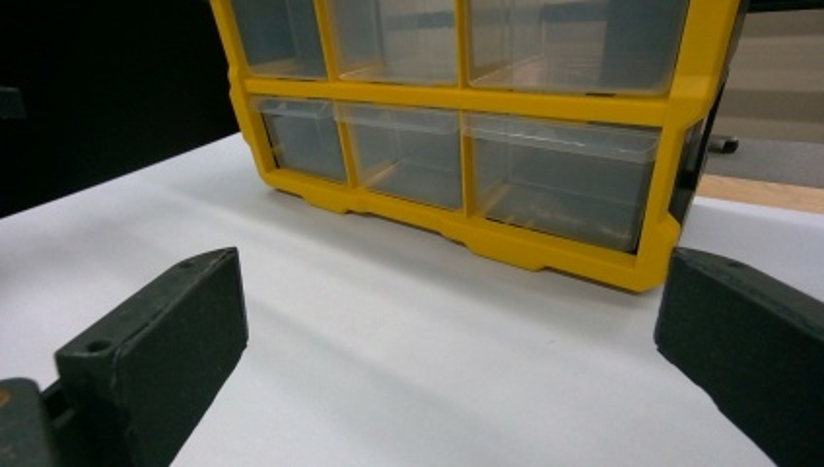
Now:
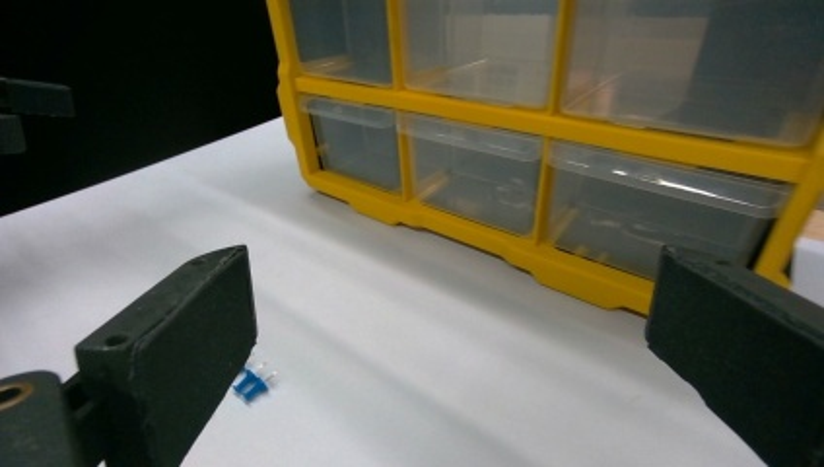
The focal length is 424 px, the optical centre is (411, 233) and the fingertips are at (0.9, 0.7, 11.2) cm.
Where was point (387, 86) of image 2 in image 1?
[323, 79]
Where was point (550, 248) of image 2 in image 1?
[481, 218]
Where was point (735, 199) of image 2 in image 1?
[618, 148]
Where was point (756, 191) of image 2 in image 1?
[635, 138]
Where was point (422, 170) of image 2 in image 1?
[368, 159]
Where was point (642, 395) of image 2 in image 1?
[555, 342]
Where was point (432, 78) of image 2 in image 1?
[366, 70]
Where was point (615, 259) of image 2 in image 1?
[541, 224]
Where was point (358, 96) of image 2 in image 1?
[299, 91]
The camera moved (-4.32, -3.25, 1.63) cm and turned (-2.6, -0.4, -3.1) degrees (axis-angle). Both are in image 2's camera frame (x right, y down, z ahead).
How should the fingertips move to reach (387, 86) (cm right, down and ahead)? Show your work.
In image 1: (323, 79)
Lens distortion: small
Without the rotation = (323, 79) rotated by (2.6, 0.4, 3.1) degrees = (334, 53)
Parallax in x = 334 - 387 = -53 px
Pixels from centre = 334 - 411 = -77 px
Depth = (focal length * move right - pixels from centre * move ahead) / parallax = (424 * (-4.32) - (-77) * 1.63) / (-53) = (-1831.68 - (-125.51)) / (-53) = -1706.17 / (-53) = 32.2 cm
Right of the camera = (x - centre x) * depth / focal length = (387 - 411) * 32.2 / 424 = -1.8 cm
Down from the camera = (y - centre y) * depth / focal length = (86 - 233) * 32.2 / 424 = -11.2 cm
Offset = (right, down, depth) - fingertips = (-1.8, -11.2, 32.2) - (0.9, 0.7, 11.2) = (-2.7, -11.9, 21.0) cm
Between the fingers? no
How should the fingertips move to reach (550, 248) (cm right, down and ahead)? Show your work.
In image 1: (481, 218)
Lens distortion: small
Without the rotation = (481, 218) rotated by (2.6, 0.4, 3.1) degrees = (485, 203)
Parallax in x = 485 - 550 = -65 px
Pixels from centre = 485 - 411 = 74 px
Depth = (focal length * move right - pixels from centre * move ahead) / parallax = (424 * (-4.32) - 74 * 1.63) / (-65) = (-1831.68 - 120.62) / (-65) = -1952.3 / (-65) = 30.0 cm
Right of the camera = (x - centre x) * depth / focal length = (550 - 411) * 30.0 / 424 = 9.8 cm
Down from the camera = (y - centre y) * depth / focal length = (248 - 233) * 30.0 / 424 = 1.1 cm
Offset = (right, down, depth) - fingertips = (9.8, 1.1, 30.0) - (0.9, 0.7, 11.2) = (8.9, 0.4, 18.8) cm
Between the fingers? no
